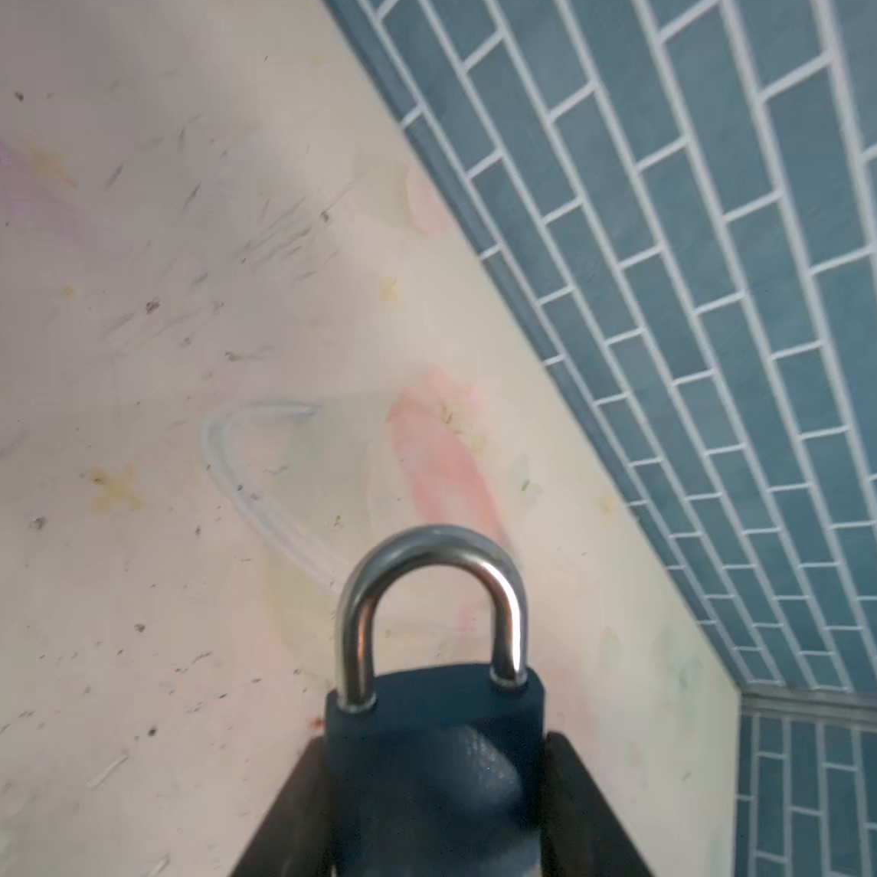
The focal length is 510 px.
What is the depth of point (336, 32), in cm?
37.2
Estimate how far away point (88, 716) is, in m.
0.205
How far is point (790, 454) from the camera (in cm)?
50.4
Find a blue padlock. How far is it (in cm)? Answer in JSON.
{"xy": [434, 737], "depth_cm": 8.0}
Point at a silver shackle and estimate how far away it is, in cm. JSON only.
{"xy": [455, 546], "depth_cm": 8.4}
